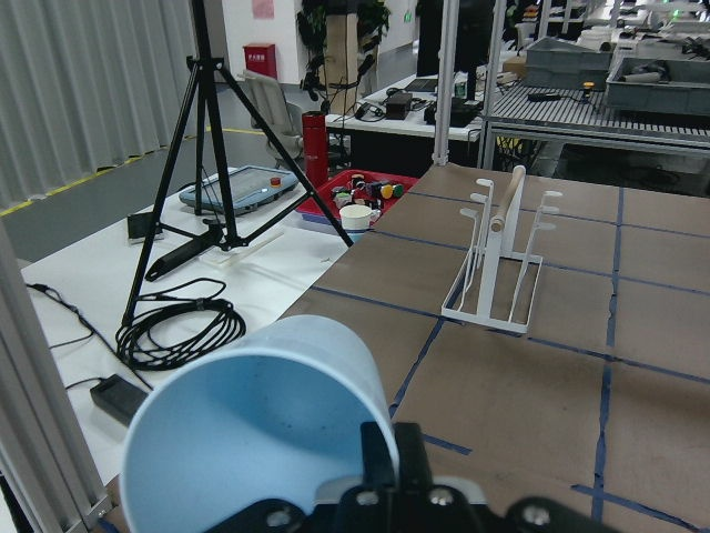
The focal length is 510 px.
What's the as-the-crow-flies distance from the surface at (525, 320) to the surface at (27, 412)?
652 mm.
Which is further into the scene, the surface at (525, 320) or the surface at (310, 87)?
The surface at (310, 87).
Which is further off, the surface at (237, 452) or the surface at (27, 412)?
The surface at (27, 412).
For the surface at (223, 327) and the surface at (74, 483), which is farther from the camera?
The surface at (223, 327).
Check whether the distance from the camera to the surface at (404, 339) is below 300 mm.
Nope.
